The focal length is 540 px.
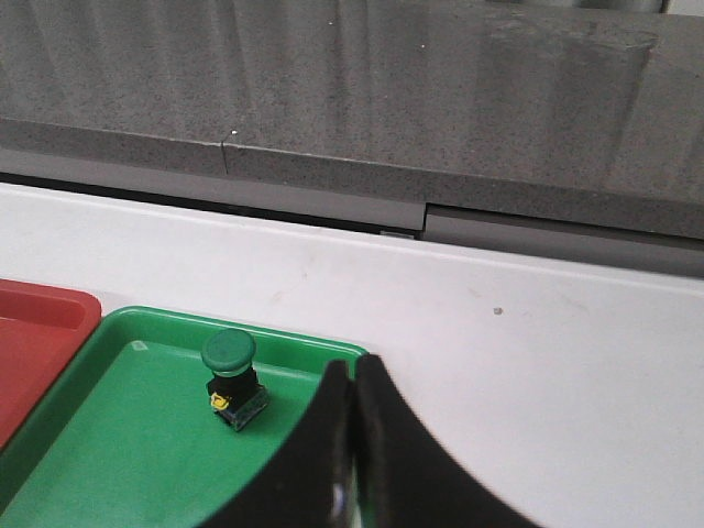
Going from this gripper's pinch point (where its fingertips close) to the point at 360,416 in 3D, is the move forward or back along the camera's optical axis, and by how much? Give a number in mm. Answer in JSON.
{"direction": "back", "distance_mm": 29}

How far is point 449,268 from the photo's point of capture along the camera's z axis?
1.901ft

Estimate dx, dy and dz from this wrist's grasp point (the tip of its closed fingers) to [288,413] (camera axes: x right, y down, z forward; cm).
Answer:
(-5.2, 10.0, 32.5)

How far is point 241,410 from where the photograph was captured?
1.368ft

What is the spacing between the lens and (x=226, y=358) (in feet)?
1.263

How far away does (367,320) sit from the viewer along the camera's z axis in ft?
1.708

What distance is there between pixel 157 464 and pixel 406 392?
202 mm

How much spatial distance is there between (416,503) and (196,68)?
2.487 ft

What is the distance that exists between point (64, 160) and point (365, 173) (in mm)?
367

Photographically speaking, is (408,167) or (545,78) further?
(545,78)

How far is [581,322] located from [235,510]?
1.697ft

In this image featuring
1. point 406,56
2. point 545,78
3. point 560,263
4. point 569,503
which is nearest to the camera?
point 569,503

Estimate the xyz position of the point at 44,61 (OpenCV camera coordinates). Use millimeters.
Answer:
(-417, -261, 749)

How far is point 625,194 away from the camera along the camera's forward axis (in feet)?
1.704

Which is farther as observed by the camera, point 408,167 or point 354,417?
point 408,167

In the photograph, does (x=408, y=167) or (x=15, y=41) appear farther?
(x=15, y=41)

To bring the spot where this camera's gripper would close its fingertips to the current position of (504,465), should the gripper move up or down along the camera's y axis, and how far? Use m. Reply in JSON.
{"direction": "down", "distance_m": 0.129}

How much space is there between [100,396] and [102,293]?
13.0cm

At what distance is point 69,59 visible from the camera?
0.750 m

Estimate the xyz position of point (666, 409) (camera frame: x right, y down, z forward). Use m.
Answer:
(0.261, 0.130, 0.450)

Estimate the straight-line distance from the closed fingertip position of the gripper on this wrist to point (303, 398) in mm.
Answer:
350

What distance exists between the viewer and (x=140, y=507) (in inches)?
14.97

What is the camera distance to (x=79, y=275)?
0.566 meters

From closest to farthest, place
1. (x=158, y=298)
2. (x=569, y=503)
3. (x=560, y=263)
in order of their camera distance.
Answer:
(x=569, y=503) → (x=158, y=298) → (x=560, y=263)

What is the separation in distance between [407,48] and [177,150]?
1.296 feet

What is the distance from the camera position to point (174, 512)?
379 millimetres

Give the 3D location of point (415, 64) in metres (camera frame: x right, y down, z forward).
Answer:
(0.094, -0.262, 0.764)
